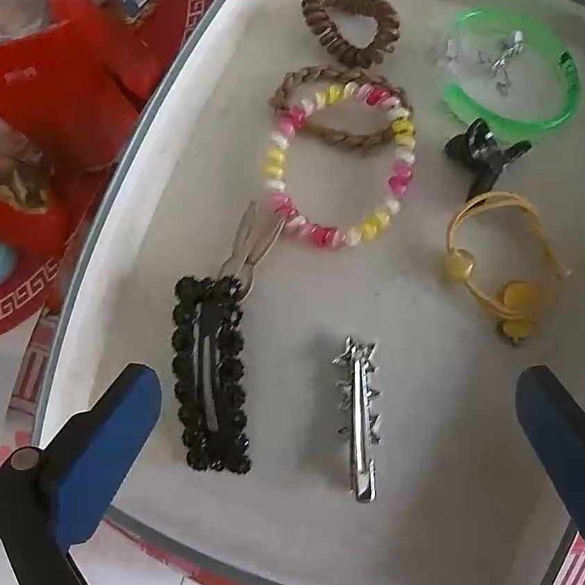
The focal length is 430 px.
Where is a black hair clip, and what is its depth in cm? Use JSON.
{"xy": [474, 150], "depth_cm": 16.4}
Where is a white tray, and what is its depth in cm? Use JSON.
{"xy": [462, 540], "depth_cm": 14.1}
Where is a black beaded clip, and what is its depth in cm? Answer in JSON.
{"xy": [207, 339], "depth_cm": 15.5}
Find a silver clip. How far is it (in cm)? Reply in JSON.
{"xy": [358, 392], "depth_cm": 15.5}
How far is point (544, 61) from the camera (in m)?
0.193
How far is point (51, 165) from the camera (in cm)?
38.4
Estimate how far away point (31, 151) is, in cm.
37.4
